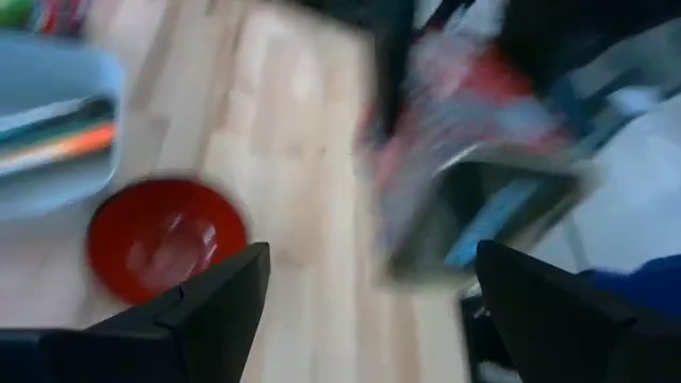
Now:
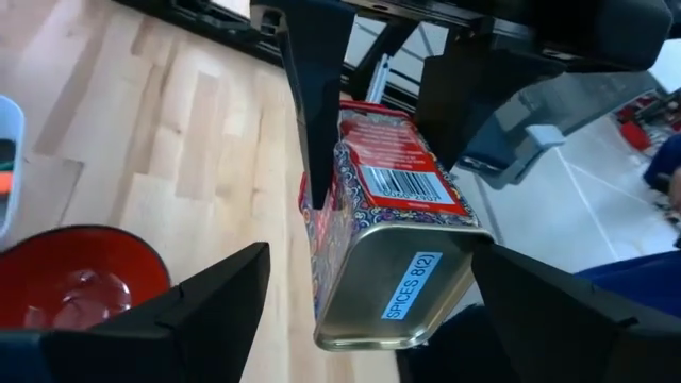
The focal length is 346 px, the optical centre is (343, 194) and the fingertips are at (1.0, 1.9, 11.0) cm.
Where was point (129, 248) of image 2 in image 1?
[211, 198]
